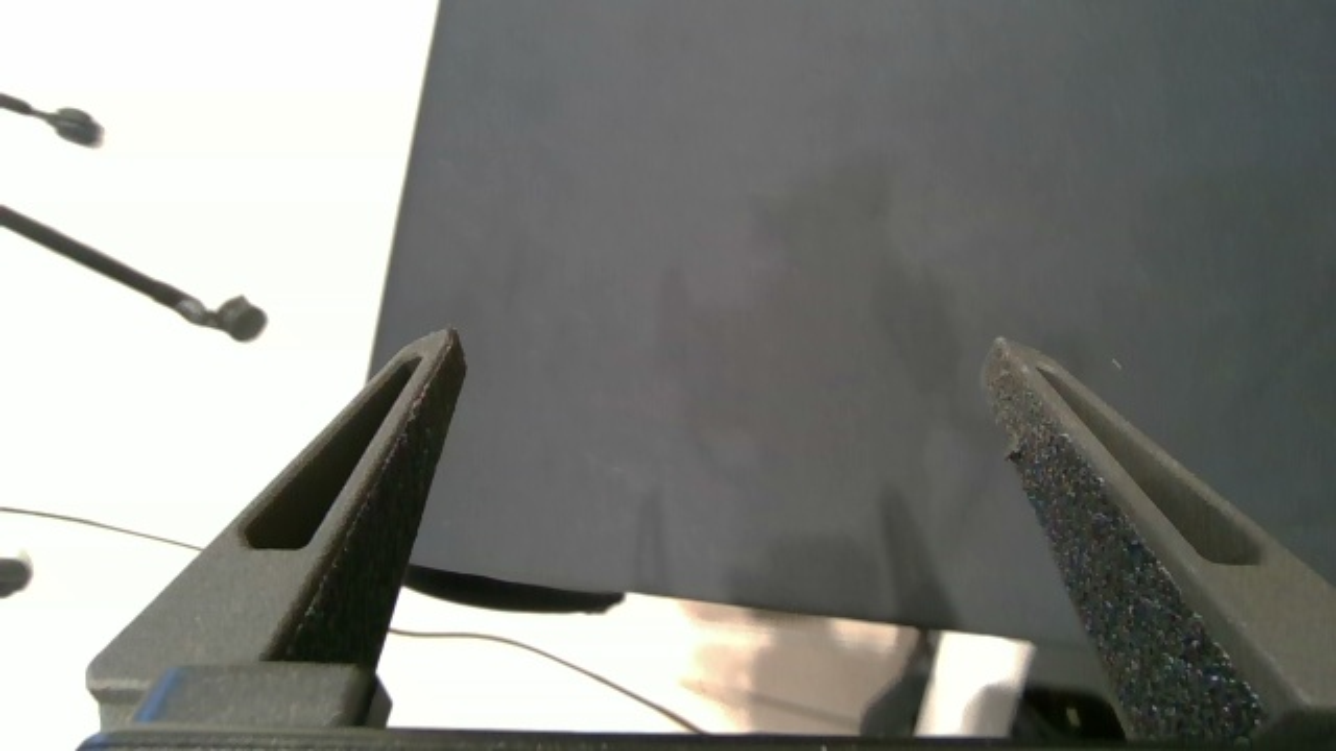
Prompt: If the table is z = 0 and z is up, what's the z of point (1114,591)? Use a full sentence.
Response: Relative to the table, the height of point (1114,591) is 20.7 cm.

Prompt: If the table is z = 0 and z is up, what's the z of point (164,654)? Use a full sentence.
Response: Measured up from the table, point (164,654) is at 25.1 cm.

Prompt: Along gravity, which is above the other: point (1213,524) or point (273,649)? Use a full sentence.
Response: The one that's higher is point (273,649).

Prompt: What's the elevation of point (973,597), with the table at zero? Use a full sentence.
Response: Relative to the table, the height of point (973,597) is 0.0 cm.

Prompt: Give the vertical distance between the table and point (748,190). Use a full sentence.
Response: Measured up from the table, point (748,190) is at 0.0 cm.

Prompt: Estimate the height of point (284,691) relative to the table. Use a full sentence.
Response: Relative to the table, the height of point (284,691) is 25.1 cm.

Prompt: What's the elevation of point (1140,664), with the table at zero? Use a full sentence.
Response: Point (1140,664) is 21.0 cm above the table.

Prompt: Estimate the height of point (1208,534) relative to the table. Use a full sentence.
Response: Relative to the table, the height of point (1208,534) is 20.8 cm.

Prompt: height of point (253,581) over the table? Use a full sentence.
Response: Point (253,581) is 24.4 cm above the table.

